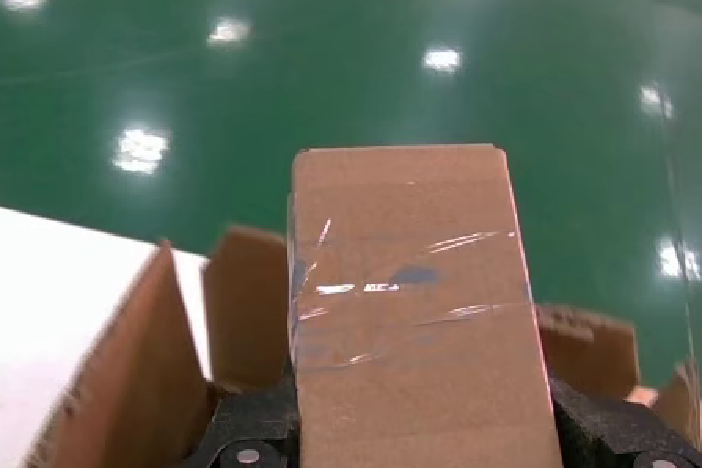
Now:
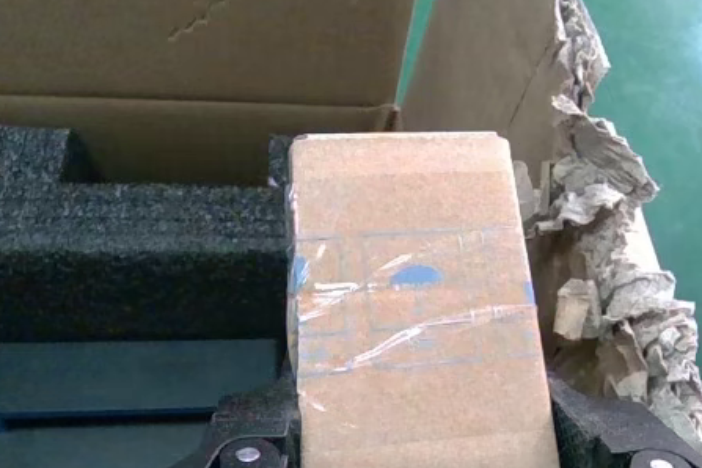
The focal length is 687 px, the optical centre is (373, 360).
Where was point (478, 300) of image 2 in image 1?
moved
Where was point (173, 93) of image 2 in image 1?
hidden
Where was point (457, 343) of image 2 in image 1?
moved
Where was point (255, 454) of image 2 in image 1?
on the gripper
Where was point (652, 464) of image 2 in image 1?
on the gripper
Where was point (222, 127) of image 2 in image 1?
hidden
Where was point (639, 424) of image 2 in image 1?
on the gripper
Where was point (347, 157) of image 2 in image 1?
moved
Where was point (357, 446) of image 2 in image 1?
moved
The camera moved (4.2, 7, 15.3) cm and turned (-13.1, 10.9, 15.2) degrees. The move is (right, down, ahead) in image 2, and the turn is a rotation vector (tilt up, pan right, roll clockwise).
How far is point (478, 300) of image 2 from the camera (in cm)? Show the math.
Same point in image 1: it moved, so can't triangulate
Estimated depth ≈ 13.9 cm
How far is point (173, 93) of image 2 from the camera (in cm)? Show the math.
Same point in image 1: hidden, so can't triangulate
Estimated depth ≈ 34.4 cm
